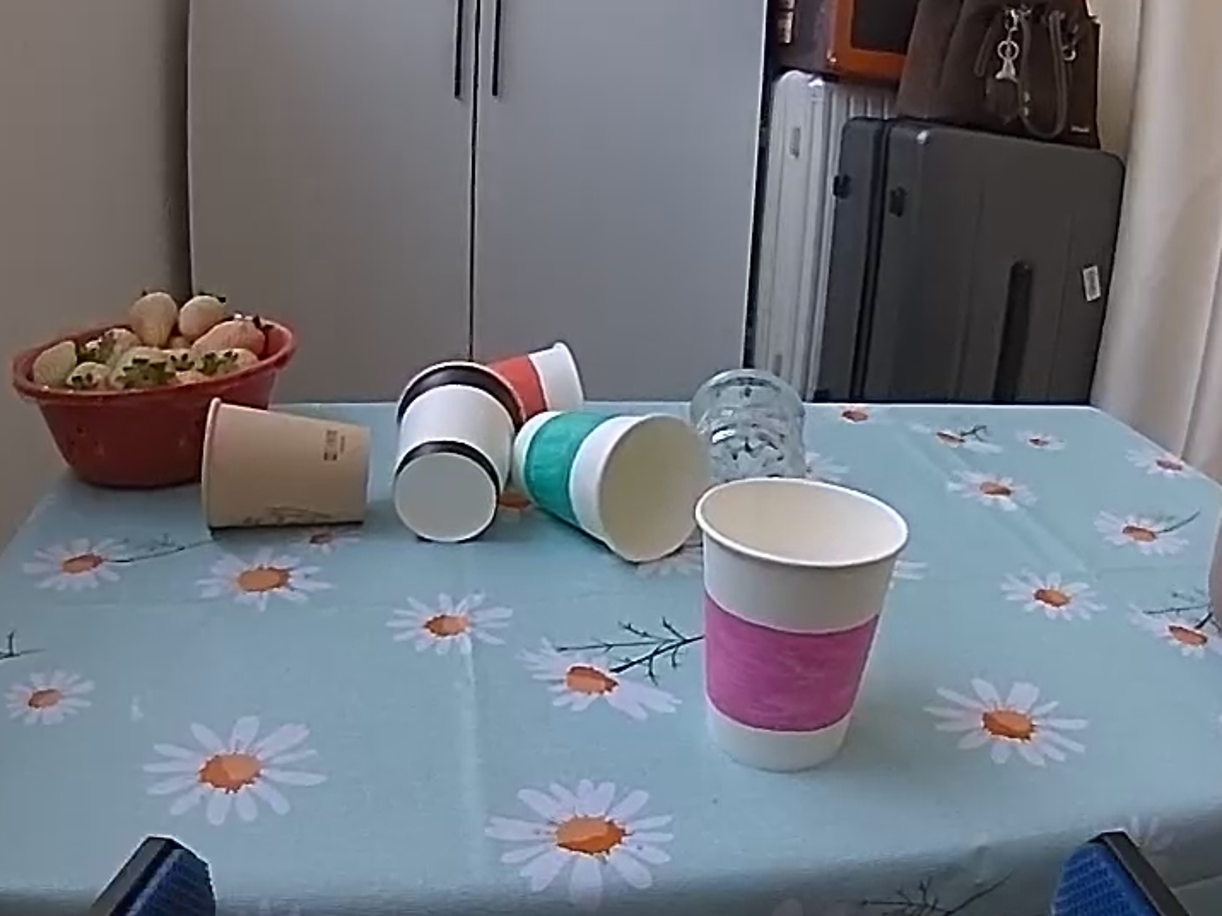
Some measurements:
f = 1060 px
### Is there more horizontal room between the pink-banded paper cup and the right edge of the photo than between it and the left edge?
no

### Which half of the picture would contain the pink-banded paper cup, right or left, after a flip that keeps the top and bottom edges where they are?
left

